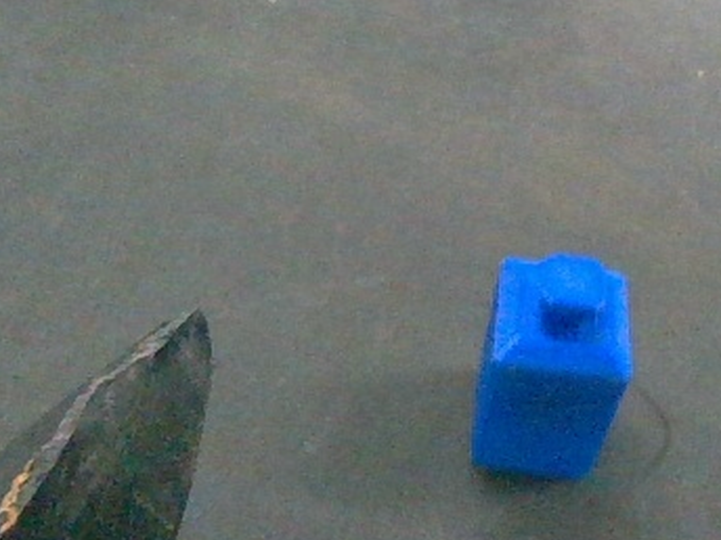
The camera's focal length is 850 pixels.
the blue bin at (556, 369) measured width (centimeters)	4.8
